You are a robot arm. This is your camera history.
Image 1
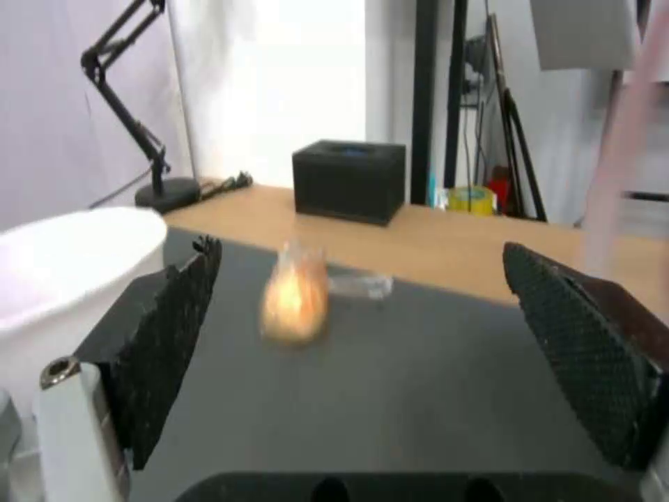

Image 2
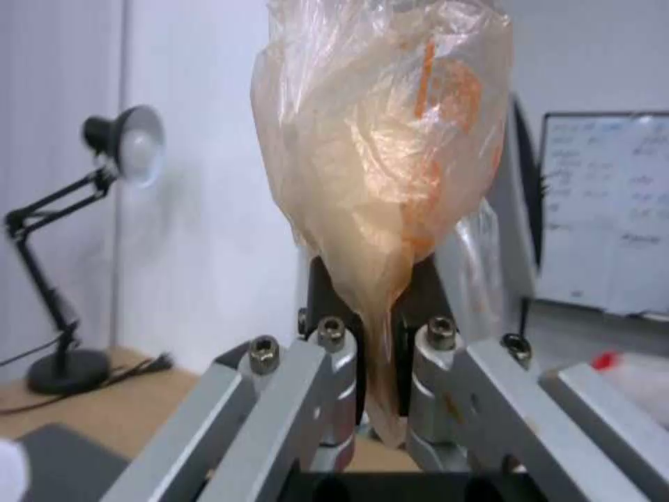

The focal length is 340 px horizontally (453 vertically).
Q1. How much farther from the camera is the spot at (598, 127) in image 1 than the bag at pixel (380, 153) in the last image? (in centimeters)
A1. 211.3 centimetres

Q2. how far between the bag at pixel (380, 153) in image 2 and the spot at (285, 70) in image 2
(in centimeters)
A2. roughly 4.2 centimetres

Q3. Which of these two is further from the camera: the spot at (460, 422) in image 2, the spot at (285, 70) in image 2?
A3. the spot at (285, 70) in image 2

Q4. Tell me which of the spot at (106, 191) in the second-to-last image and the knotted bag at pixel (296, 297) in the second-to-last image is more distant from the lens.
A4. the spot at (106, 191) in the second-to-last image

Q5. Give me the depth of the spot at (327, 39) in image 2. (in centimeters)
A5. roughly 11.5 centimetres

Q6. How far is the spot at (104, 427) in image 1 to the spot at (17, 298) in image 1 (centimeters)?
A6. roughly 48.5 centimetres

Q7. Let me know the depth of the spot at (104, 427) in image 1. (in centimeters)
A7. roughly 6.9 centimetres

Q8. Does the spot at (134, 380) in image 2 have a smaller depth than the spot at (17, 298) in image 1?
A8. no

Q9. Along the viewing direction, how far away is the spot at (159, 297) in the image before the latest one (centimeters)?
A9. roughly 8.9 centimetres

